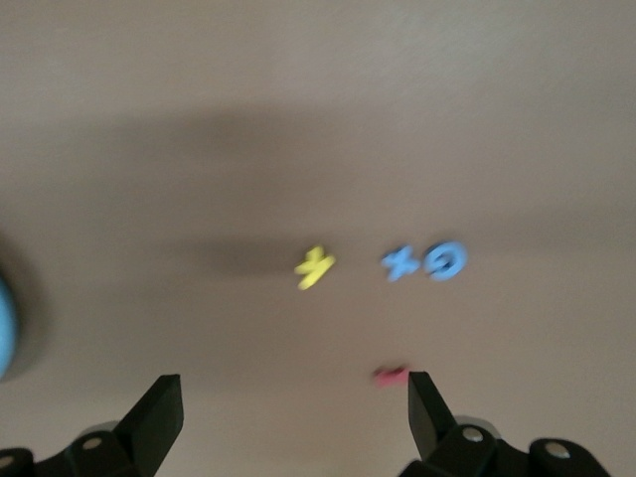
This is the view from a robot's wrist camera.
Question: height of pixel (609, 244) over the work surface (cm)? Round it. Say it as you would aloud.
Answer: zero centimetres

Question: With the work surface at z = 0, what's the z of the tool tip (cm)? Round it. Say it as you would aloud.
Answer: eighteen centimetres

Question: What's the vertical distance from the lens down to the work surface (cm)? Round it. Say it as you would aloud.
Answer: thirty-one centimetres

